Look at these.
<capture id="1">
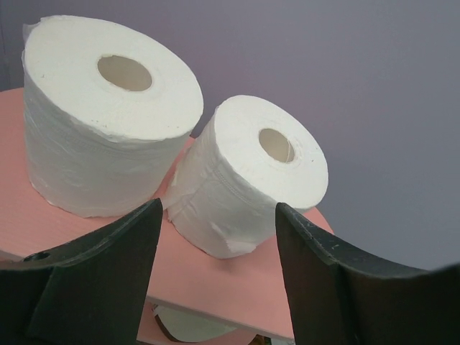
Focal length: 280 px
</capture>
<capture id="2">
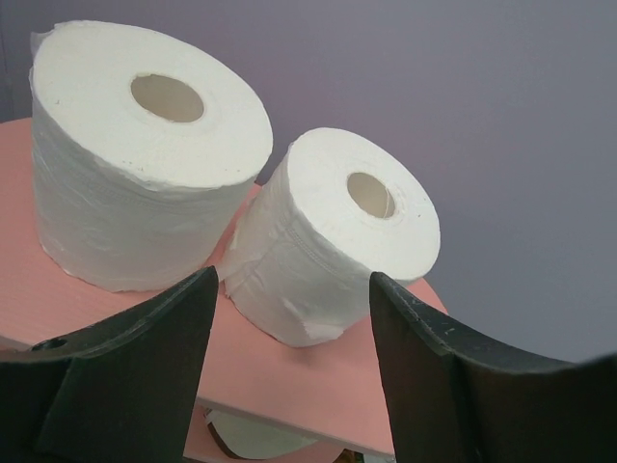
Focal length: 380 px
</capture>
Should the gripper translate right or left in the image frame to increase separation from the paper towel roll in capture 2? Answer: right
